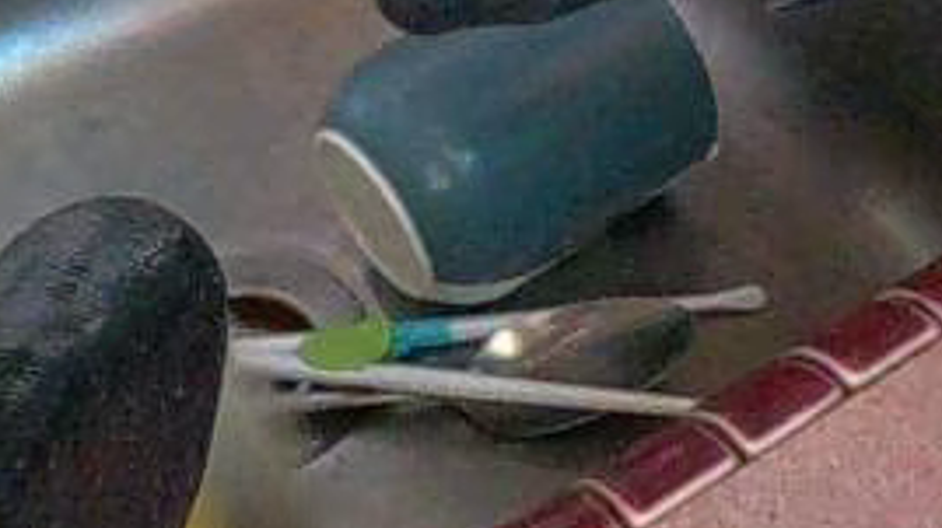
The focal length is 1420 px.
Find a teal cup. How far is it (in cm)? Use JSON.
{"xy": [520, 141], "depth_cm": 36.9}
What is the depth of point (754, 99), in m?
0.433
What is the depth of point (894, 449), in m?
0.192
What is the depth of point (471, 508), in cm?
36.8
